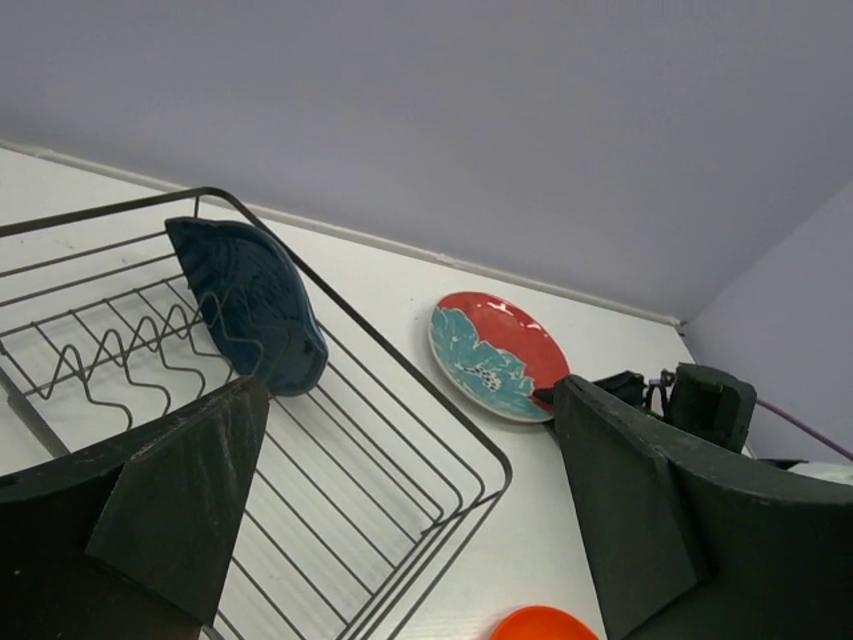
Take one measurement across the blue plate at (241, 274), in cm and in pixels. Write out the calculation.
True span ≈ 16.6 cm
Edges: (219, 221), (293, 395)
Span in pixels = √((293 − 219)² + (395 − 221)²) = 189 px
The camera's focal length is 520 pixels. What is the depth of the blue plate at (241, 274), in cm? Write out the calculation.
Distance from the camera = focal length × true span ÷ span in pixels = 520 × 16.6 ÷ 189 = 45.7 cm
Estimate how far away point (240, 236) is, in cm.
44.6
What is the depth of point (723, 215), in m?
0.85
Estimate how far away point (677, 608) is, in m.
0.08
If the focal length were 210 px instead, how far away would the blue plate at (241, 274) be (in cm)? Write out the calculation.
Distance from the camera = focal length × true span ÷ span in pixels = 210 × 16.6 ÷ 189 = 18.4 cm
